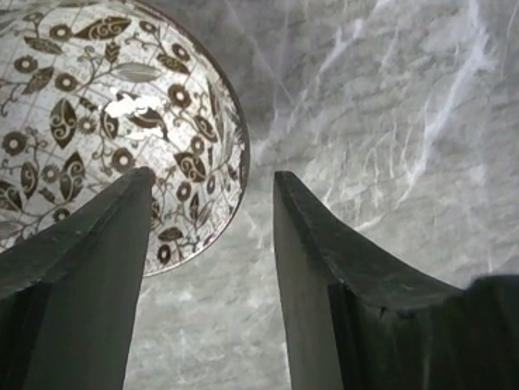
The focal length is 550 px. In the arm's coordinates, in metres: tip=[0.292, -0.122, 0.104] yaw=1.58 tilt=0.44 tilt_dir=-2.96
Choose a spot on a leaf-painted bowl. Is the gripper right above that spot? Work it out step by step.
Leaf-painted bowl: pixel (56, 87)
Where the gripper would land: (225, 110)
Gap right in the picture ≈ -0.074 m
Gap up in the picture ≈ -0.009 m (measured parallel to the ground, though from here the point appears above the landing spot)
Picture right, in the arm's axes = (cos(yaw), sin(yaw)) = (cos(1.58), sin(1.58)) = (-0.009, 1.000)
Picture up, in the arm's axes = (-sin(yaw), cos(yaw)) = (-1.000, -0.009)
Move = gap right · picture right + gap up · picture up = -0.074 · (-0.009, 1.000) + (-0.009) · (-1.000, -0.009) = (0.010, -0.074) m
New position = tip + move = (0.292, -0.122) + (0.010, -0.074) = (0.302, -0.196) m
Distance to move = √(0.010² + (-0.074)²) = 0.075 m
Lined up (within 0.02 m)? 0.075 ≥ 0.02, so no
